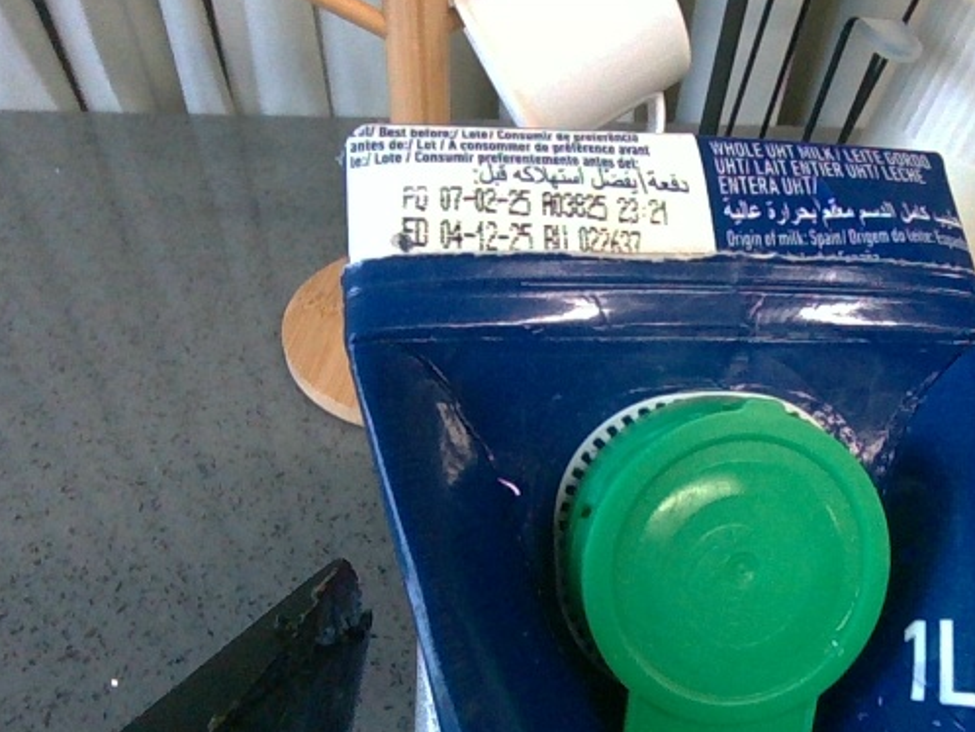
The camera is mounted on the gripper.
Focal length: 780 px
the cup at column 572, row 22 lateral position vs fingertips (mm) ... 20 to the left
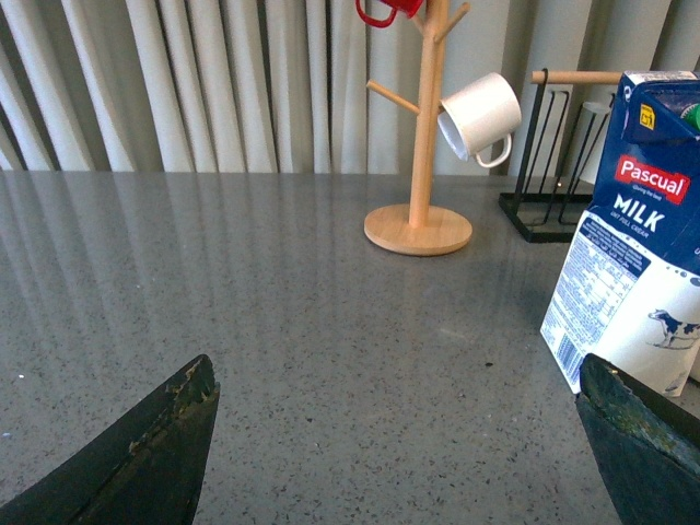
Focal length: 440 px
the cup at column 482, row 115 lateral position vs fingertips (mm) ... 126 to the right
